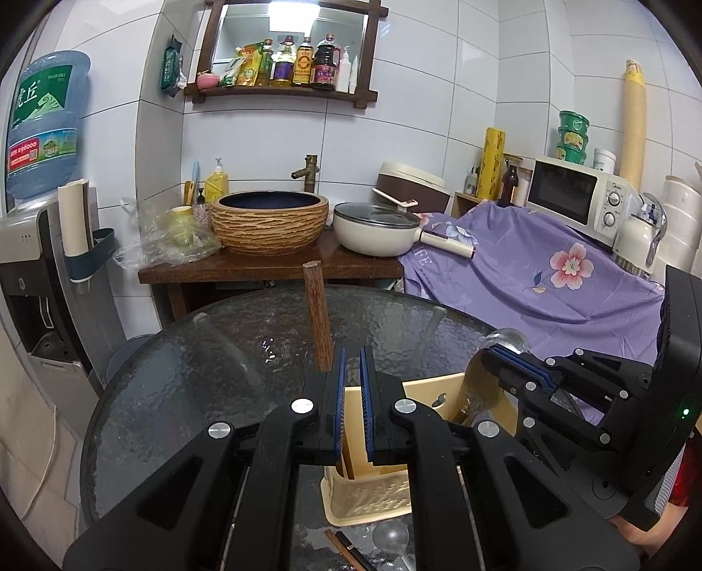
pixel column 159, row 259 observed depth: 63 cm
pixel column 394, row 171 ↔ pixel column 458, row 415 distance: 91 cm
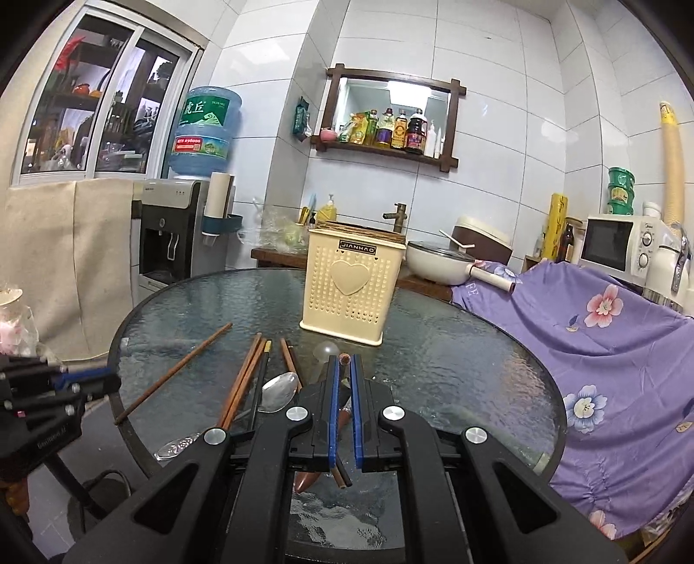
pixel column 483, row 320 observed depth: 63 cm
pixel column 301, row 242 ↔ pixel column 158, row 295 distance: 69 cm
